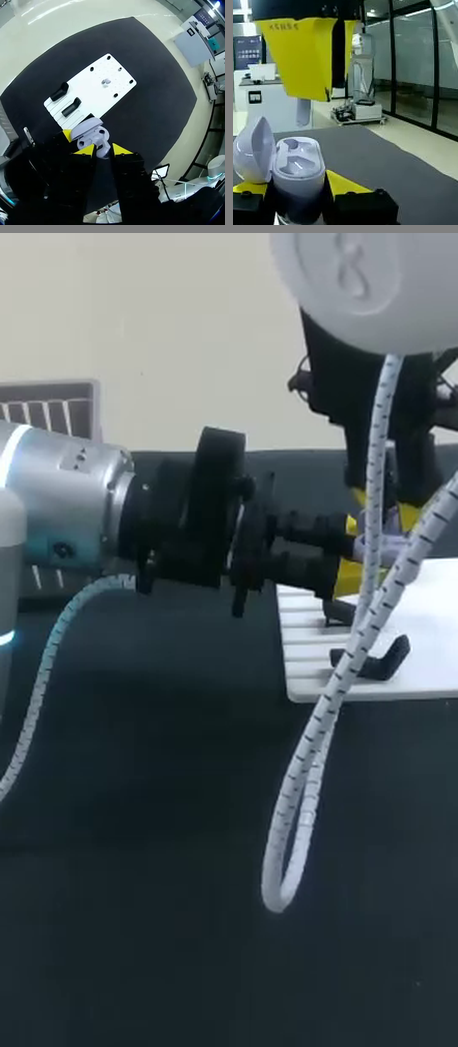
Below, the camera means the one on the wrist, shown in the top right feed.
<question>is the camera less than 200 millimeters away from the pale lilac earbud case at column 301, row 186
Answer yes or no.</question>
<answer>yes</answer>
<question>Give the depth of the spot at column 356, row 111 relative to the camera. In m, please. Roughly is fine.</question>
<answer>Maybe 3.11 meters.</answer>
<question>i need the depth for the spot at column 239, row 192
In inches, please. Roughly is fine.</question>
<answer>About 3 inches.</answer>
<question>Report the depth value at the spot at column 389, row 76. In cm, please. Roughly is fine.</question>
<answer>Looks like 383 centimeters.</answer>
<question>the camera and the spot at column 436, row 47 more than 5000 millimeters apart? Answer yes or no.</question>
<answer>no</answer>
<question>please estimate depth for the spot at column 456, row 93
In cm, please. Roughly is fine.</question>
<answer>260 centimeters from the camera.</answer>
